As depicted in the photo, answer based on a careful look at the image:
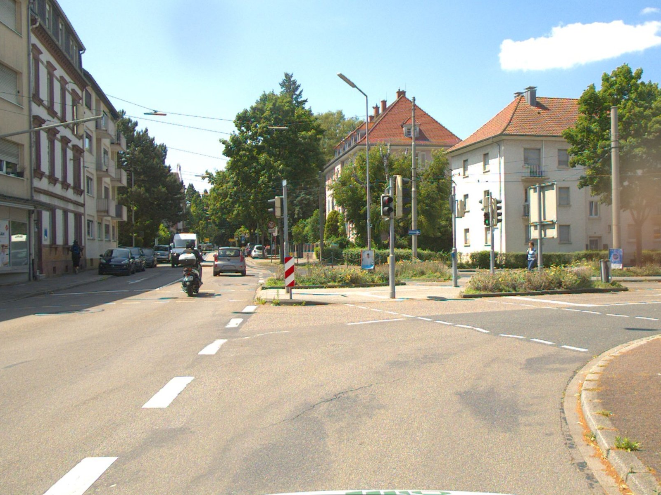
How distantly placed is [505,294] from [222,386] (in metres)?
14.1

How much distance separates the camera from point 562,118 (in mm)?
55164

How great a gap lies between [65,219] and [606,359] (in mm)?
35117

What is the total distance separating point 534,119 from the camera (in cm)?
5432

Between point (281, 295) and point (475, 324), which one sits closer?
point (475, 324)

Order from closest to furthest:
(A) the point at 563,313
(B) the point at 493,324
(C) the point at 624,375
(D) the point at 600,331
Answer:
(C) the point at 624,375, (D) the point at 600,331, (B) the point at 493,324, (A) the point at 563,313

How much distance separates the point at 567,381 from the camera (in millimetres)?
7404

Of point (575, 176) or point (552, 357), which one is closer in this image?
point (552, 357)

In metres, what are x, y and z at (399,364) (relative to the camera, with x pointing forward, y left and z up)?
(8.56, -0.89, -1.44)

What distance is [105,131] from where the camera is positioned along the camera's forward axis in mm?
47935

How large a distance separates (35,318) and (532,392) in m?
12.0

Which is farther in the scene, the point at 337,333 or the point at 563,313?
the point at 563,313

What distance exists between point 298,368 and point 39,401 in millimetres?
2946

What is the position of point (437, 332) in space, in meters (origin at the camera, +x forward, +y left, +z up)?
(11.64, -1.88, -1.42)

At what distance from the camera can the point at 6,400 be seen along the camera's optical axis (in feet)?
22.8

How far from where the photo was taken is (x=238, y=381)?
7.61 m

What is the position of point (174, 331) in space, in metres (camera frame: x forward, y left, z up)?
(11.88, 2.74, -1.40)

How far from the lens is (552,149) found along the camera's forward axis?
172 ft

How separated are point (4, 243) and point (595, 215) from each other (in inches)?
1734

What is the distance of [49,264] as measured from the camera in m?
33.7

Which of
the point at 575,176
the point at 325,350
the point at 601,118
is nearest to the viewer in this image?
the point at 325,350

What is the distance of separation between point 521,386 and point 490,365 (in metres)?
1.11

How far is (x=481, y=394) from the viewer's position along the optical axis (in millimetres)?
6799
